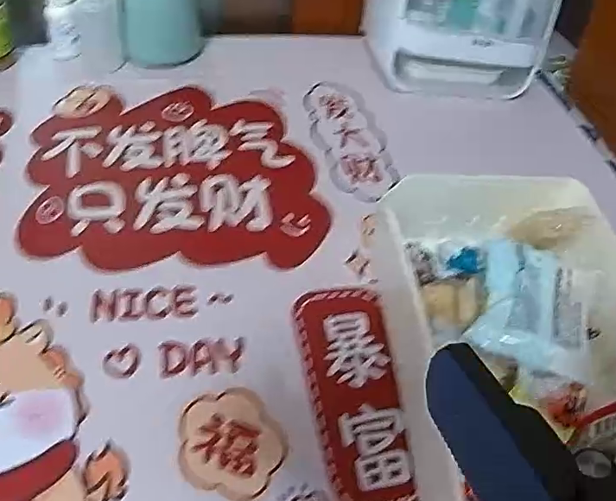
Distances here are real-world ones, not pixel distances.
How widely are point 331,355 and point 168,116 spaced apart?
35.8cm

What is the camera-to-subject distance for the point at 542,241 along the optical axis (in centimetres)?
48.9

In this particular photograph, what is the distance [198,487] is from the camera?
1.186 feet

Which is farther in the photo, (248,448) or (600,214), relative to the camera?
(600,214)

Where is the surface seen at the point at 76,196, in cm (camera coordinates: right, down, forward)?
(-24.1, -5.5, 51.6)

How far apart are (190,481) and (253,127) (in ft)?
1.368

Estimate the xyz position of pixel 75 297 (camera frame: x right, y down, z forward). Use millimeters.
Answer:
(-205, 45, 442)

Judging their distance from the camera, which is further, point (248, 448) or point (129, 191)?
point (129, 191)

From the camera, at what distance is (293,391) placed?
42.5 cm

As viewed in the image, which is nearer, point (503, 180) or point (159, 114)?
point (503, 180)

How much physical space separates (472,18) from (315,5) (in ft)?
0.846

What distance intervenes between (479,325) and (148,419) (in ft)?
0.888

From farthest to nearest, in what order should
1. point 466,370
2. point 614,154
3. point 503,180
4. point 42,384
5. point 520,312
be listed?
point 614,154, point 503,180, point 520,312, point 42,384, point 466,370

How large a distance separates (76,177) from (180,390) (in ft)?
0.895

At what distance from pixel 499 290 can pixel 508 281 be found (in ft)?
0.040

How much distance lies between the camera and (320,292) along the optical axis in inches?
19.38

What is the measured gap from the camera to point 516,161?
26.36 inches

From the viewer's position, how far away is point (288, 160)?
0.600 metres

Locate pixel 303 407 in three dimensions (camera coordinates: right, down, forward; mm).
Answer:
(0, 127, 419)

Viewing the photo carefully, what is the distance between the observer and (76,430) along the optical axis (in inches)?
14.46

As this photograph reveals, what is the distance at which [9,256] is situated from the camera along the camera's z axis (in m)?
0.453

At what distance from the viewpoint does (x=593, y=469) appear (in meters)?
0.077

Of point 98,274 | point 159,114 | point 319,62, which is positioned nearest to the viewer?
point 98,274
